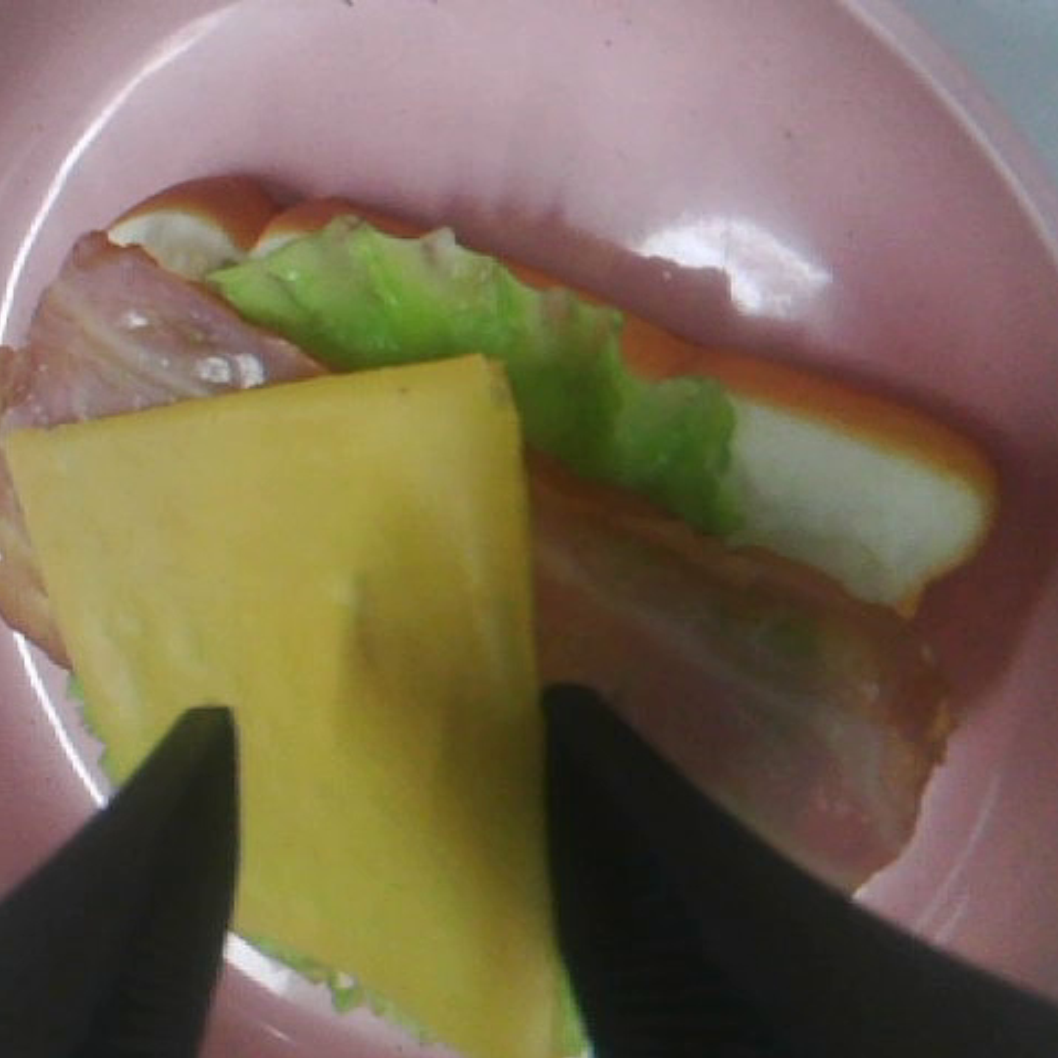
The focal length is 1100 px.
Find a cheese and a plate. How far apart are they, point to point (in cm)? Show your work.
Cheese: pixel (301, 553), depth ≈ 12.8 cm
Plate: pixel (780, 177), depth ≈ 13.8 cm
Offset across the image ≈ 7.5 cm
Depth offset = 13.8 - 12.8 = 1.0 cm
Total distance = √(offset across the image² + depth offset²) = √(7.5² + 1.0²) = 7.6 cm
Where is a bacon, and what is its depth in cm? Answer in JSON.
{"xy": [791, 696], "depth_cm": 12.5}
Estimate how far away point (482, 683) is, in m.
0.116
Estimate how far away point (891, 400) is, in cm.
13.6
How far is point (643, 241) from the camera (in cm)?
15.0
